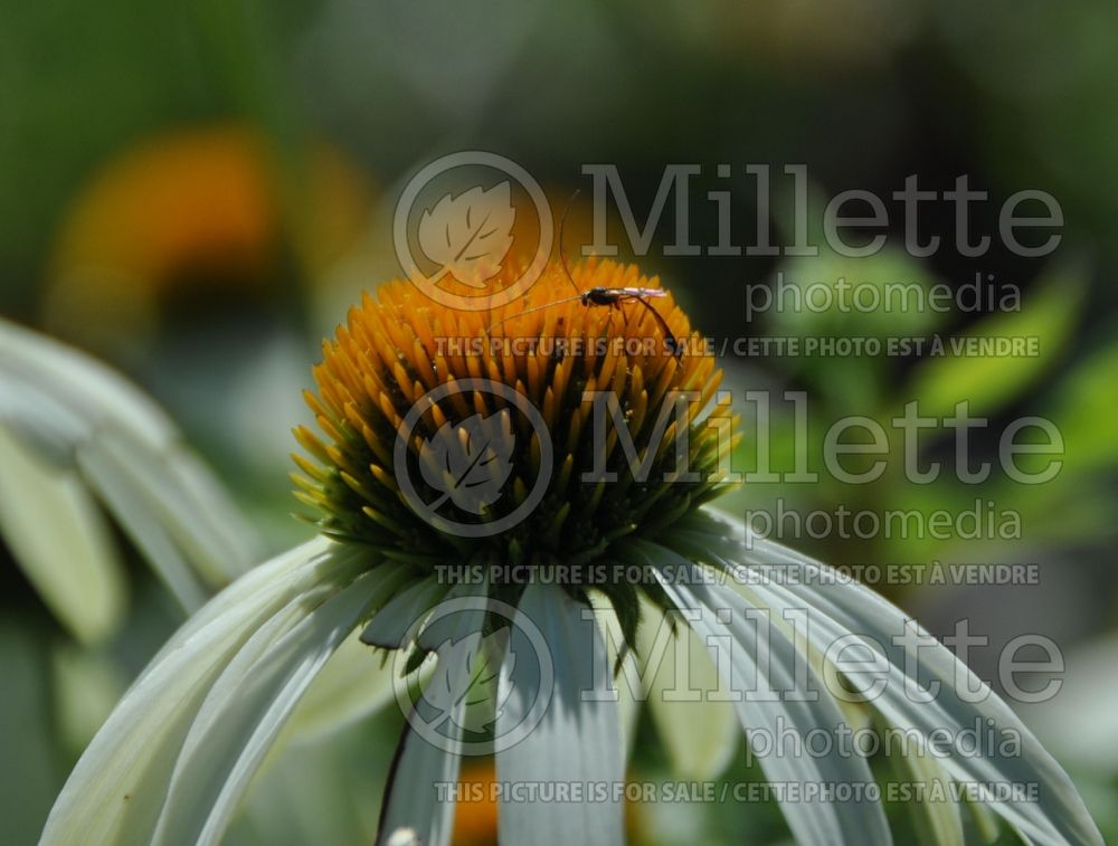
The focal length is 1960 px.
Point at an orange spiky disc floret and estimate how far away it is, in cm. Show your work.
Location: (540, 373)
Edges: (299, 437), (725, 404)
Span in pixels = √((725 - 299)² + (437 - 404)²) = 427 px
Physical span ≈ 3.4 cm
Depth = focal length · physical span / span in pixels = 1960 · 3.4 / 427 = 15.6 cm
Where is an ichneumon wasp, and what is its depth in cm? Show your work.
Location: (604, 296)
Edges: (564, 272), (682, 345)
Span in pixels = √((682 - 564)² + (345 - 272)²) = 139 px
Physical span ≈ 1.1 cm
Depth = focal length · physical span / span in pixels = 1960 · 1.1 / 139 = 15.5 cm
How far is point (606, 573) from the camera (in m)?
0.149
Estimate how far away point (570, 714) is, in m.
0.133
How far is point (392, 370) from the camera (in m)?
0.157
